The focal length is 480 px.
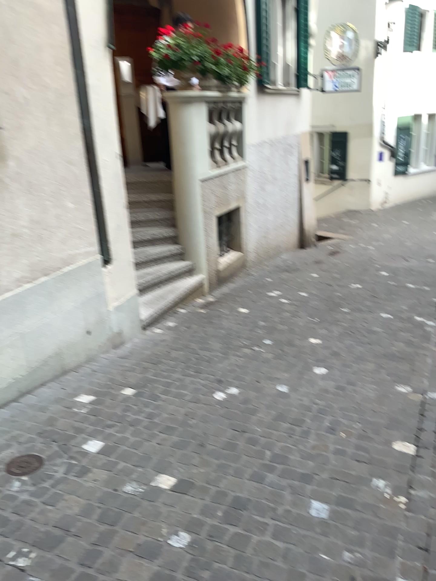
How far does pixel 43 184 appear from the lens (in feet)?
10.8

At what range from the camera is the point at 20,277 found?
320 cm

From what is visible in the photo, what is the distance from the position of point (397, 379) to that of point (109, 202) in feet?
8.81

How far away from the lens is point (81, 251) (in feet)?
12.4

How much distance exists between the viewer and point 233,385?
3.40m

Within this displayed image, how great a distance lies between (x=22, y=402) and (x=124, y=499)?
4.02ft

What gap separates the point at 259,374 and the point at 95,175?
6.70 ft

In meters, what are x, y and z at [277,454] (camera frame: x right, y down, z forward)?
(0.33, 0.92, 2.62)

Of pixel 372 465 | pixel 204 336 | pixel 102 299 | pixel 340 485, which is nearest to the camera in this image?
pixel 340 485

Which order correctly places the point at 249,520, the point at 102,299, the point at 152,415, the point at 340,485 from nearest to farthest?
the point at 249,520
the point at 340,485
the point at 152,415
the point at 102,299

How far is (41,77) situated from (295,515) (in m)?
3.04

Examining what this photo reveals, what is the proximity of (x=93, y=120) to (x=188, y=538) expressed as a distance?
3045 millimetres

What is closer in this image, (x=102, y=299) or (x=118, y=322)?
(x=102, y=299)

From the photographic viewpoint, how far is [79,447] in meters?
2.61

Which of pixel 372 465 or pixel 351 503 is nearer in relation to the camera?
pixel 351 503

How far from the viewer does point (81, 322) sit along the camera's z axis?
3.84 meters

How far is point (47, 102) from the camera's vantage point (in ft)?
10.8

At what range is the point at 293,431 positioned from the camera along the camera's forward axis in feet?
9.34

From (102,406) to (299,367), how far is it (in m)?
1.54

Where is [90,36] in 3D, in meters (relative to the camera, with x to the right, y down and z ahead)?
(-0.95, -1.86, 3.62)

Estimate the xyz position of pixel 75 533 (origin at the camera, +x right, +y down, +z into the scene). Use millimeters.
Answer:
(-593, 1040, 2012)

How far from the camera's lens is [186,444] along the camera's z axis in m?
2.67
